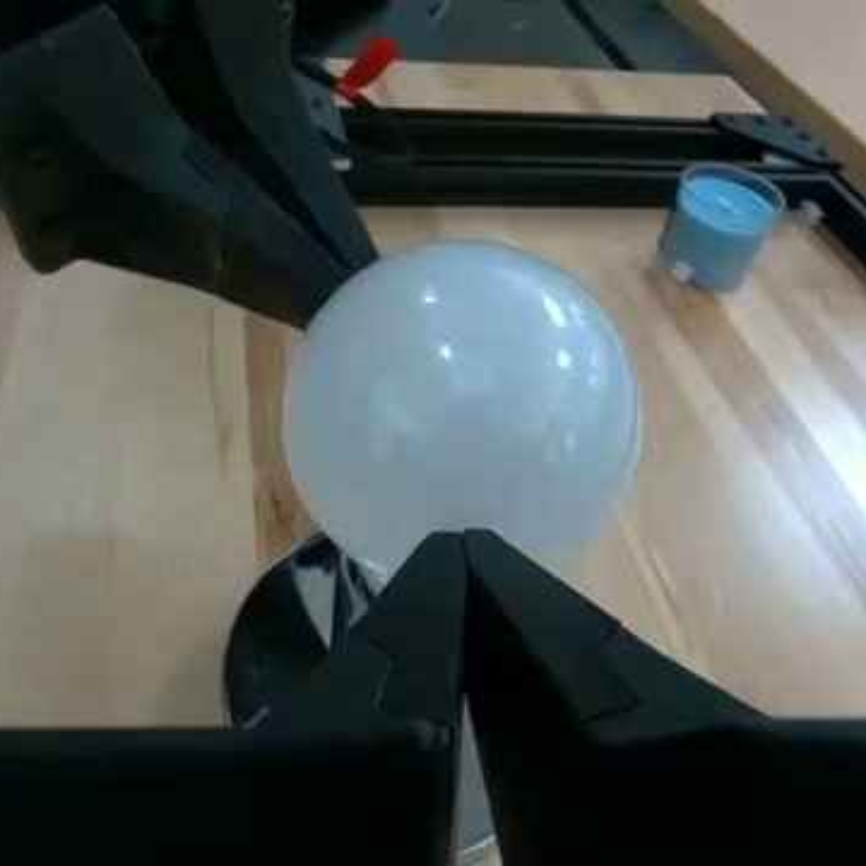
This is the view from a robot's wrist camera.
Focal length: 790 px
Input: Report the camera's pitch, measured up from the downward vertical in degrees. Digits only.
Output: 43
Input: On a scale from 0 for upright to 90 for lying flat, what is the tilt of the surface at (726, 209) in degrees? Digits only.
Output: 83
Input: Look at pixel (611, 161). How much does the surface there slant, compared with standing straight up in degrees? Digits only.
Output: 86
